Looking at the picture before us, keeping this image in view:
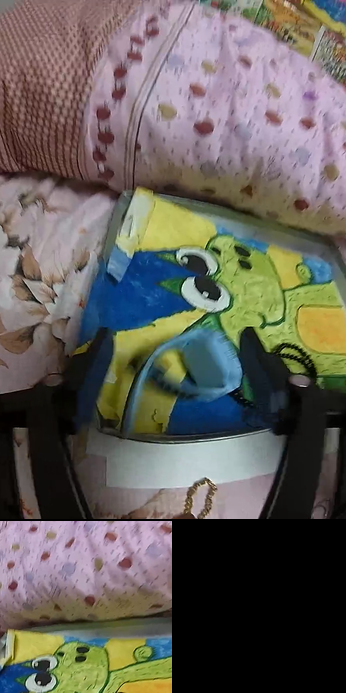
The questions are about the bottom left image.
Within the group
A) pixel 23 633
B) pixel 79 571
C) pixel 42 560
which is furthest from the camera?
pixel 23 633

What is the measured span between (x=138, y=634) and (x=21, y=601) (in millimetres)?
218

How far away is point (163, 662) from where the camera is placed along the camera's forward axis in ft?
0.87

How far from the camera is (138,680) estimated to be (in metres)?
0.24

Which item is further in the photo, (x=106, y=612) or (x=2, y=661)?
(x=2, y=661)

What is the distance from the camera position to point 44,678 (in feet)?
0.91

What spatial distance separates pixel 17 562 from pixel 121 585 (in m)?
0.19

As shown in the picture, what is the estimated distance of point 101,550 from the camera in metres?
0.25

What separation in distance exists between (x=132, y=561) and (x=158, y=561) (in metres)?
0.04

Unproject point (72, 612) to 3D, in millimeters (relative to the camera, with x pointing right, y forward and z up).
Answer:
(-22, 310, -10)

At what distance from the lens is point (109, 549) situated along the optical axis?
0.25 meters

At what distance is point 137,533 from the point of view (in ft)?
0.78

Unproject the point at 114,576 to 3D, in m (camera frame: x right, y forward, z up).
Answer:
(0.038, 0.246, 0.041)

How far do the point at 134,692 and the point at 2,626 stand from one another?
0.30m

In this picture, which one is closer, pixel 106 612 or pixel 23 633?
pixel 106 612

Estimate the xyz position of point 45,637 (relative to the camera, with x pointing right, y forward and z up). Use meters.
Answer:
(-0.079, 0.352, -0.059)

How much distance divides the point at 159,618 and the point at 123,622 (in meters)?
0.07

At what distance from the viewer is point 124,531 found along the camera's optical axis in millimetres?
248

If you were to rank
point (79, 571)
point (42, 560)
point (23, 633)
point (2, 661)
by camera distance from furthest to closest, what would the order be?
point (23, 633) → point (2, 661) → point (42, 560) → point (79, 571)

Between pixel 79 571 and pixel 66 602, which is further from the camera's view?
pixel 66 602

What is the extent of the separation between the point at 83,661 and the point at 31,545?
0.737 ft

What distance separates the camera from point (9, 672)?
30.1 centimetres

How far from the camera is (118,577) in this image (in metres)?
0.24
